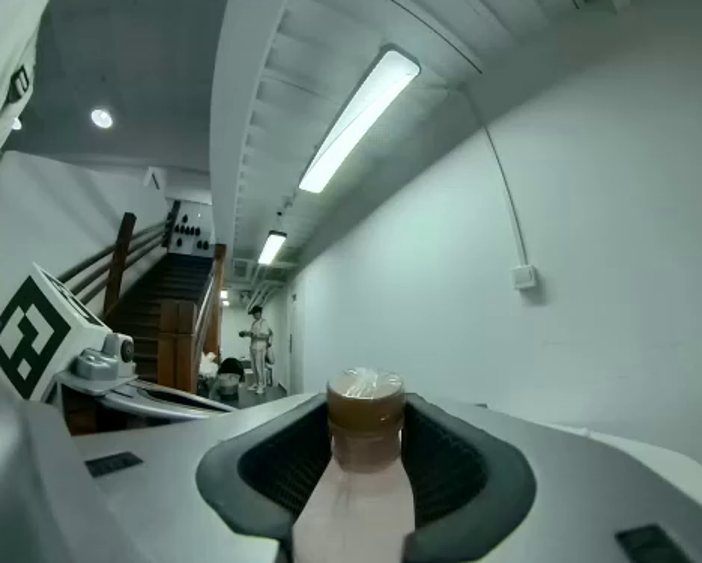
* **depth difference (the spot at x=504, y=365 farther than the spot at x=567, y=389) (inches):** 10.0
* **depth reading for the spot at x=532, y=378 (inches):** 27.9
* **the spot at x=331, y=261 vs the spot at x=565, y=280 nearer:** spot at x=565, y=280
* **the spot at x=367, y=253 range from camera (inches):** 78.6
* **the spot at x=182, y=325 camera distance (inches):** 39.0
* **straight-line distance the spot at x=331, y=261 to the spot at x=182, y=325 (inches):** 74.9
